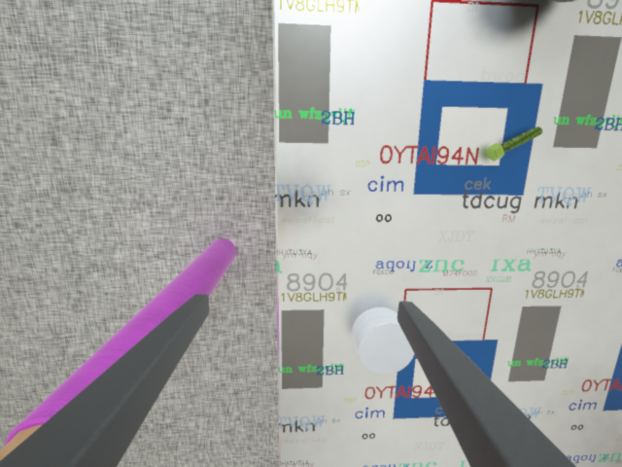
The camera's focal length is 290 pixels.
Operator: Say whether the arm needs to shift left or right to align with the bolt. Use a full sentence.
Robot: In the photo, the bolt is found to the right of the gripper.
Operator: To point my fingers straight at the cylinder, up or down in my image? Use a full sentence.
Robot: Judging by the wrist camera, the tool tip reaches alignment with the cylinder by moving down.
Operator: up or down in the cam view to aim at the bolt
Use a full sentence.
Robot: To face the bolt head-on, the arm should shift in its camera frame up.
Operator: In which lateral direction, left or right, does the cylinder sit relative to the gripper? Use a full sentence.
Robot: For alignment with the cylinder, the direction of travel is right.
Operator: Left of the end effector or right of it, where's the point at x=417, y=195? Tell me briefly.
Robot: Measured against the claw, the point at x=417, y=195 lies right.
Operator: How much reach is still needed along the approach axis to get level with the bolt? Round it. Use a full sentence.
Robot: The fingertips would come level with the bolt after a forward move of 15 centimetres.
